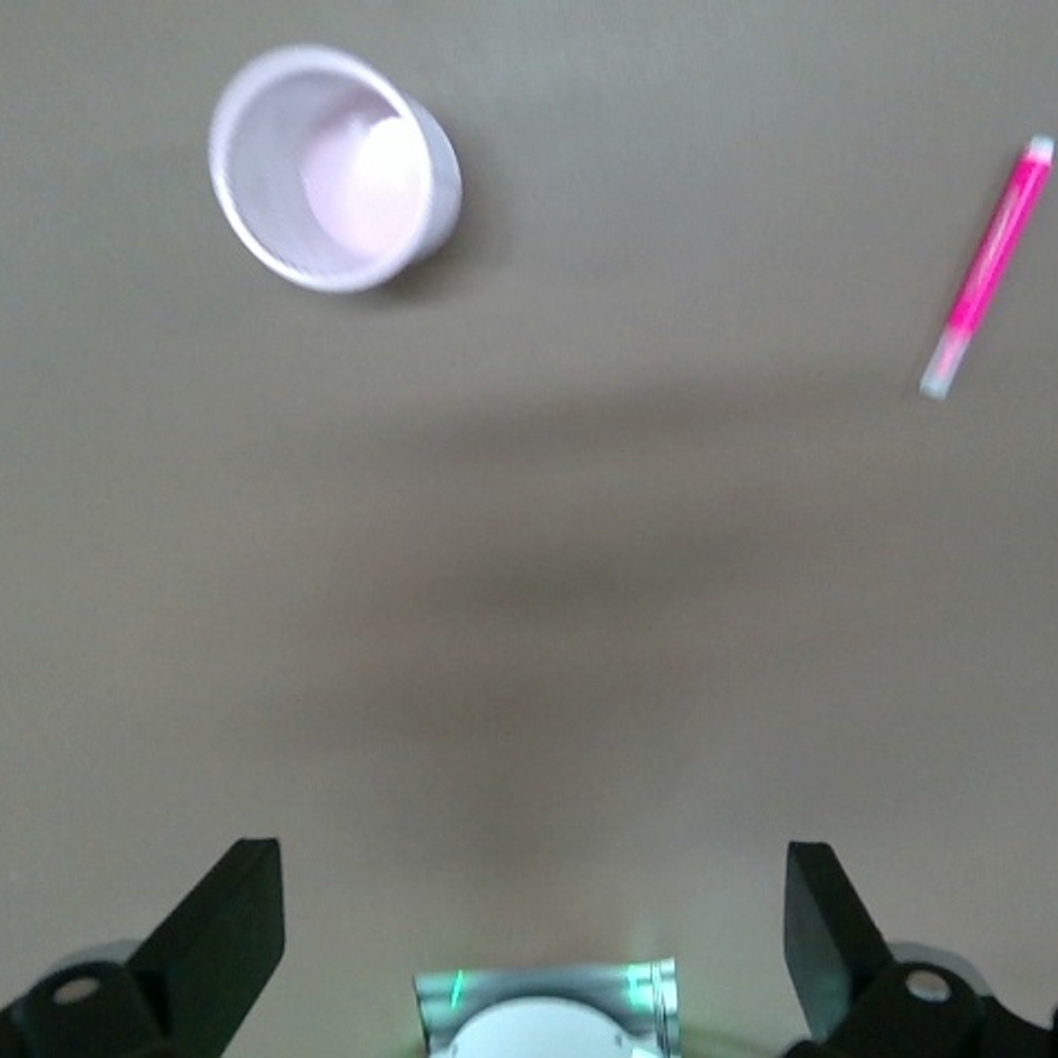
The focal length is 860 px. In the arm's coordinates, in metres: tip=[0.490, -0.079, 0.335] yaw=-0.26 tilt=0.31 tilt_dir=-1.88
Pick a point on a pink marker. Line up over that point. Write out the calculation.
Pink marker: at (1021, 192)
Spot straight below the gripper: (578, 419)
Gap right in the image ≈ 0.222 m
Gap up in the image ≈ 0.113 m
Image right, in the arm's axes = (cos(yaw), sin(yaw)) = (cos(-0.26), sin(-0.26)) = (0.966, -0.257)
Image up, in the arm's axes = (-sin(yaw), cos(yaw)) = (0.257, 0.966)
Move = gap right × image right + gap up × image up = 0.222 × (0.966, -0.257) + 0.113 × (0.257, 0.966) = (0.243, 0.052) m
Target = tip + move = (0.490, -0.079) + (0.243, 0.052) = (0.733, -0.027) m
Length of the move = √(0.243² + 0.052²) = 0.249 m
Lined up to begin with (within 0.02 m)? 0.249 ≥ 0.02, so no
